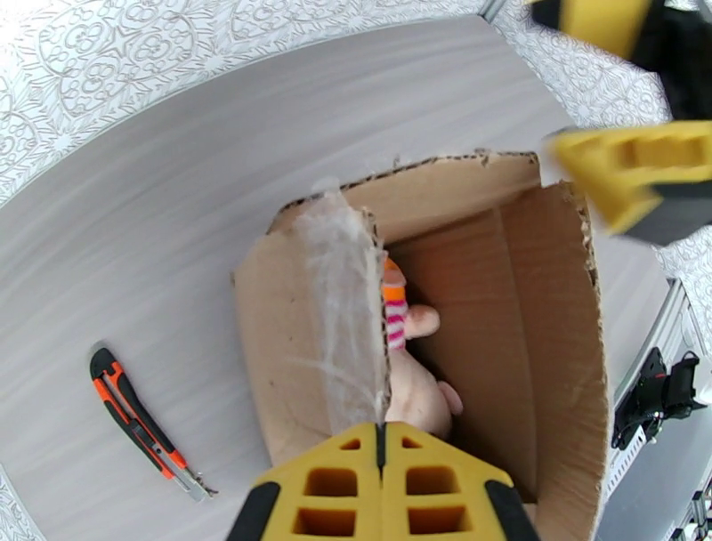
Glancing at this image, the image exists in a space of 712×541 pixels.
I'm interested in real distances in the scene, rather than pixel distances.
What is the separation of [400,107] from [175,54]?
12.58 inches

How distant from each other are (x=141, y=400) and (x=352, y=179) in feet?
1.132

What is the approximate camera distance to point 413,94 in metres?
0.510

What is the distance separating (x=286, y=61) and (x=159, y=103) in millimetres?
188

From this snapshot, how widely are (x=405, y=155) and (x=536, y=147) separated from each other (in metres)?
0.247

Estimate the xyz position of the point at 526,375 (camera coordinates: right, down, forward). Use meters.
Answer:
(0.085, 0.064, 0.188)

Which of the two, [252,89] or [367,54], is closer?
[252,89]

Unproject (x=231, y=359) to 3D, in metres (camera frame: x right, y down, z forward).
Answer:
(-0.139, 0.099, 0.340)

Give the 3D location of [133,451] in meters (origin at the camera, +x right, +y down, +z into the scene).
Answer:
(-0.245, 0.196, 0.276)

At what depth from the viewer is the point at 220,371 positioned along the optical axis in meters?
0.333

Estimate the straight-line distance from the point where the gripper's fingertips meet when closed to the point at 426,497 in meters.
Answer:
0.035

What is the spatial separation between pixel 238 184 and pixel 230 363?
7.66 inches

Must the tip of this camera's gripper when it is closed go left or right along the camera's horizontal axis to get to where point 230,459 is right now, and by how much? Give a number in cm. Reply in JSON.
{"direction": "left", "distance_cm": 14.3}

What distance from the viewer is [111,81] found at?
32.7cm

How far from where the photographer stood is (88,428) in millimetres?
265

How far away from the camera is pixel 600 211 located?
0.111 meters

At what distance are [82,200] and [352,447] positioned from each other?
0.441 metres

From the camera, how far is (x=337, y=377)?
10.7cm

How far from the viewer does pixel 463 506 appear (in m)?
0.054

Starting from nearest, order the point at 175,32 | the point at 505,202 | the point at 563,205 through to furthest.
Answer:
1. the point at 563,205
2. the point at 505,202
3. the point at 175,32

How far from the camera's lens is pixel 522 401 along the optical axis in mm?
191

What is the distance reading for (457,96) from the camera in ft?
1.757

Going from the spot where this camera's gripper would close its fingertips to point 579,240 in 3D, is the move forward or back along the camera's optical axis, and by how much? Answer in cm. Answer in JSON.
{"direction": "forward", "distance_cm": 5.5}

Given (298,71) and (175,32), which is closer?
(175,32)

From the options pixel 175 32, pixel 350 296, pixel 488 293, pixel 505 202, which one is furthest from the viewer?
pixel 175 32

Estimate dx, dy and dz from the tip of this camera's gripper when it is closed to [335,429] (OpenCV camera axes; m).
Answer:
(-0.015, 0.007, 0.021)

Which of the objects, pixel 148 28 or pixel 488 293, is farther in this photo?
pixel 148 28
